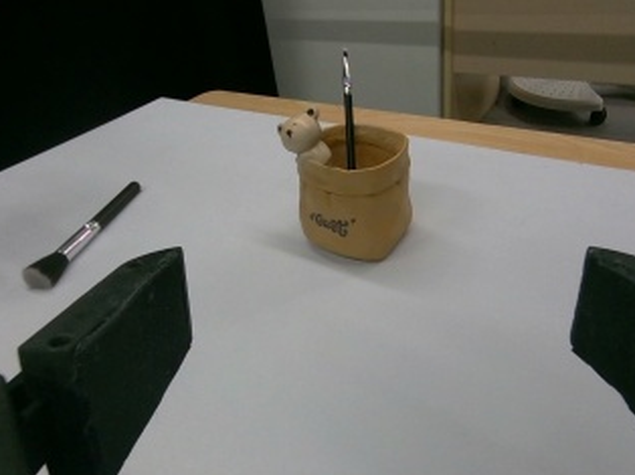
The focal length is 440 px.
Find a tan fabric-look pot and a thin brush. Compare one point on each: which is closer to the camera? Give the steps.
Tan fabric-look pot: pixel (354, 203), depth ~ 28.8 cm
Thin brush: pixel (43, 273), depth ~ 33.7 cm
Comparison: 28.8 < 33.7
Closer to the camera: tan fabric-look pot
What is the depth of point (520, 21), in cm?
129.8
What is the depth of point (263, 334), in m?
0.278
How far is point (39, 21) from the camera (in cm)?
111.1
